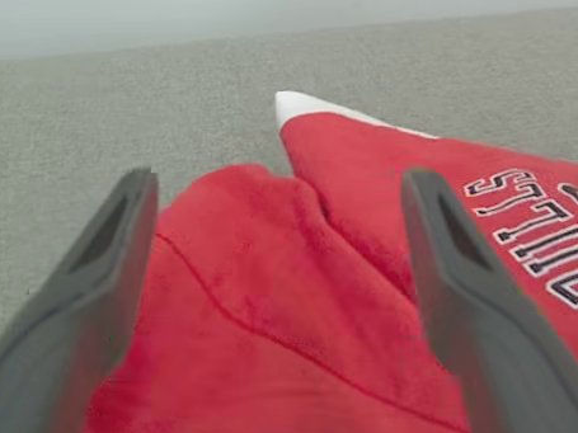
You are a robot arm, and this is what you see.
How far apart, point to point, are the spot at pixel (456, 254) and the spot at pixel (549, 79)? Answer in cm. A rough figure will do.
My estimate is 29cm.

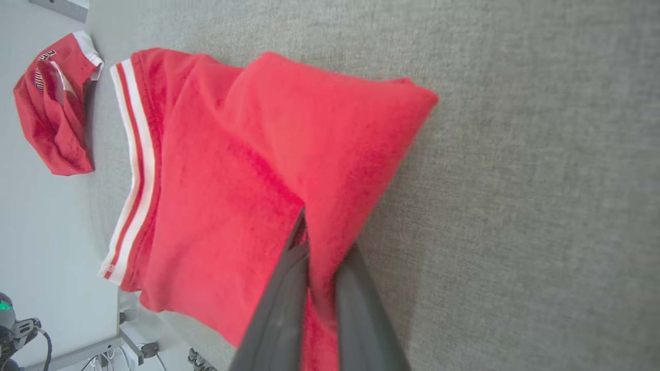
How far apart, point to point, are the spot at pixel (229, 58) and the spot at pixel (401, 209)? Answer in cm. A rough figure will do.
My estimate is 14cm.

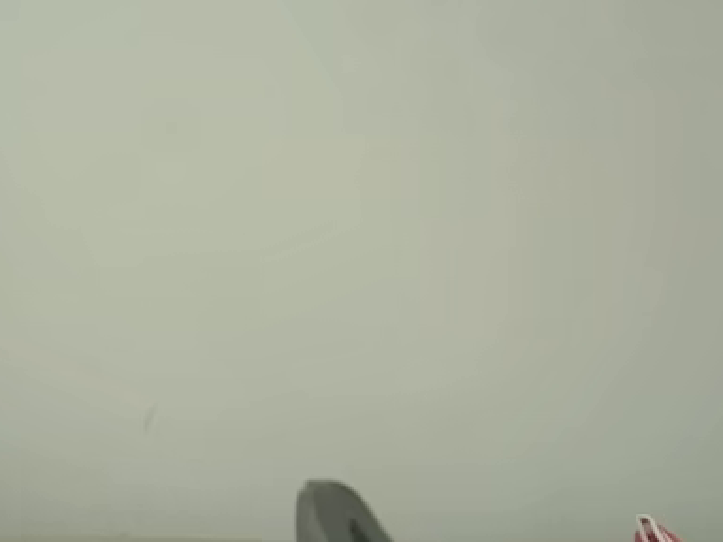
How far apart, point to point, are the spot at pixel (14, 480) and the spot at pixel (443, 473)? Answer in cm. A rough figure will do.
My estimate is 26cm.

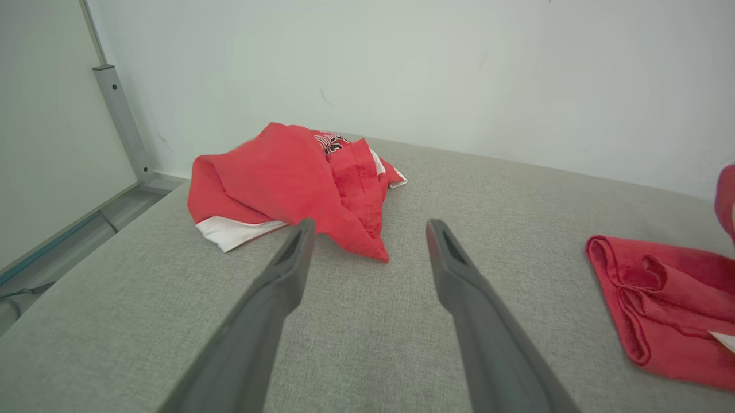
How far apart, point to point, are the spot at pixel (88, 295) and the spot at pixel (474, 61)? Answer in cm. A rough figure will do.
My estimate is 60cm.

